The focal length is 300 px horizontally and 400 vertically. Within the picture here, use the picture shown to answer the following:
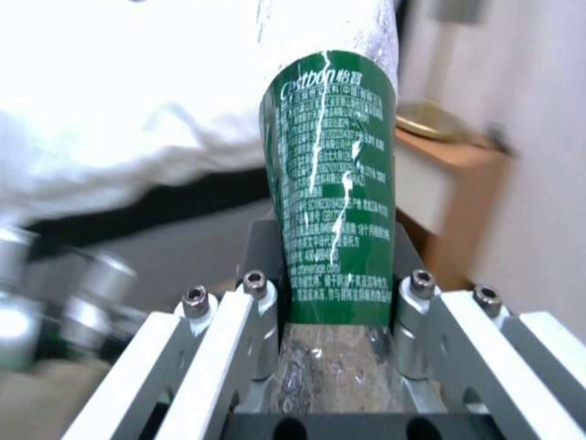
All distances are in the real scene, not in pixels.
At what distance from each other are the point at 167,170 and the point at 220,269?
0.333 meters

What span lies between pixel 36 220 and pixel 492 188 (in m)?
1.307

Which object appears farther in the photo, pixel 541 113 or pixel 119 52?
pixel 541 113

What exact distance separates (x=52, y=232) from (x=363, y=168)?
2.944ft

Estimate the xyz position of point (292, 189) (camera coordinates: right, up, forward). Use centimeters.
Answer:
(0.0, 0.8, 10.1)

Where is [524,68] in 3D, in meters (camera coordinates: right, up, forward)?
(0.680, 0.335, 0.877)

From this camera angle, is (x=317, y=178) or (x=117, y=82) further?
(x=117, y=82)

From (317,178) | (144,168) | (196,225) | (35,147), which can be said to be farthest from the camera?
(196,225)

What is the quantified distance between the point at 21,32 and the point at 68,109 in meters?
0.144

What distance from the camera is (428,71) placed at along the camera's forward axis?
1.114 meters

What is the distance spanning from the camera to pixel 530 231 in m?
0.909

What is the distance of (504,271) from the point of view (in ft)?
3.211

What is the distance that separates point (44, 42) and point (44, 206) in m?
0.270

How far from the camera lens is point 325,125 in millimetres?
95

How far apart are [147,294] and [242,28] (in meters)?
0.673

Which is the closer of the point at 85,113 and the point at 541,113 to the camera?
the point at 85,113

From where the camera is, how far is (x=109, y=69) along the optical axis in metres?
0.672

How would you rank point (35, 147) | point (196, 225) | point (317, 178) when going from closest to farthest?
point (317, 178), point (35, 147), point (196, 225)

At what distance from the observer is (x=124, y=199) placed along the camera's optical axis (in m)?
0.794

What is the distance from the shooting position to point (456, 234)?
1.002 metres

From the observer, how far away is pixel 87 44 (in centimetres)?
66.1

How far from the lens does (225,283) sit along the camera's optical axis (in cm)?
102.1

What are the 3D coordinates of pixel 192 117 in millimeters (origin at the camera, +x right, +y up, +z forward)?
(-265, 203, 782)
